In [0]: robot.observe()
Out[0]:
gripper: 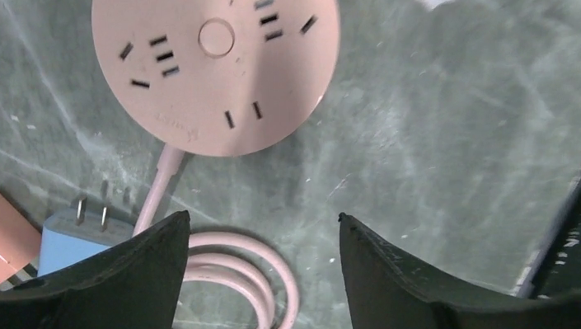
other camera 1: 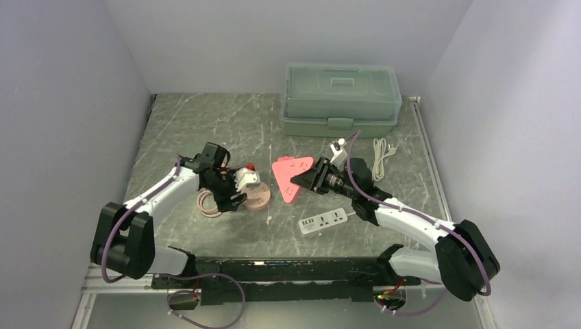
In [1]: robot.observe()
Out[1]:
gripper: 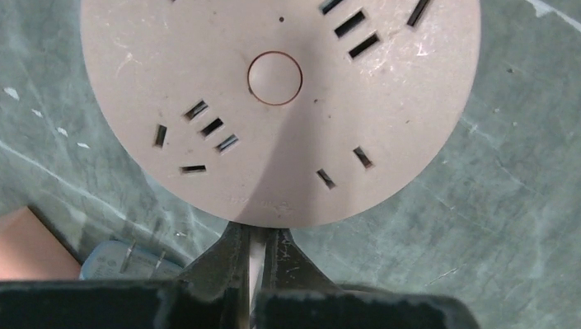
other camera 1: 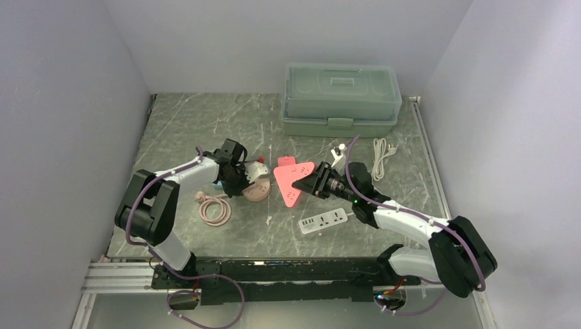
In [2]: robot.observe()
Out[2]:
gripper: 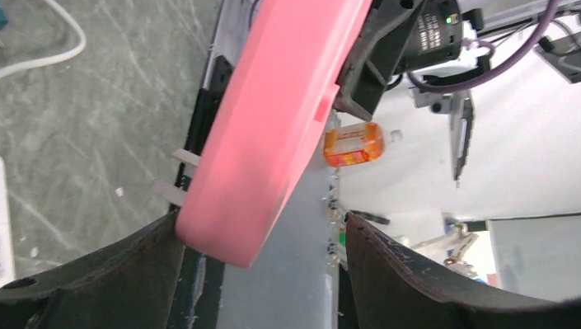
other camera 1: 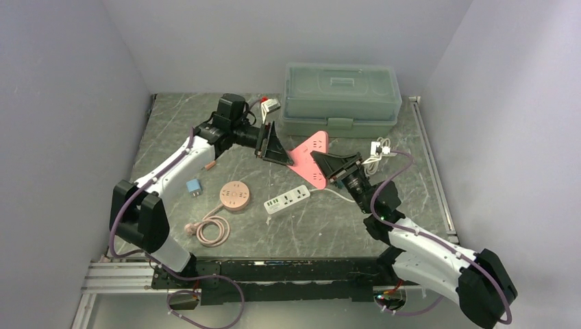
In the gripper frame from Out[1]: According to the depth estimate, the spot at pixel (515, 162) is 0.137 meters from the camera.
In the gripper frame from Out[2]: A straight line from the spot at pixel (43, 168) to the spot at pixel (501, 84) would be 1.291 meters long.
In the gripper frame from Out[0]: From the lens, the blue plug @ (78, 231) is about 0.177 meters away.
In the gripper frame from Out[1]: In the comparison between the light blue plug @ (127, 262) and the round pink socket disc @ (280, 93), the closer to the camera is the round pink socket disc.
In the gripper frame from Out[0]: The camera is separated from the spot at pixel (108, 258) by 0.091 meters.
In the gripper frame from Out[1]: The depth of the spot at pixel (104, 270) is 0.143 meters.
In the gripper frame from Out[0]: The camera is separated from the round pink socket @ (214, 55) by 0.148 meters.
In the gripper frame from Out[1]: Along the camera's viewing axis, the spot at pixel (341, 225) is 0.152 meters out.
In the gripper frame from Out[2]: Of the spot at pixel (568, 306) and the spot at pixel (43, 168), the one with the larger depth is the spot at pixel (43, 168).
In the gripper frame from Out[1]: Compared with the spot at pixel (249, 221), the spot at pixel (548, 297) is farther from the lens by 0.055 meters.
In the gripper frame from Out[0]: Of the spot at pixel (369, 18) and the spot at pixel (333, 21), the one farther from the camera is the spot at pixel (369, 18).
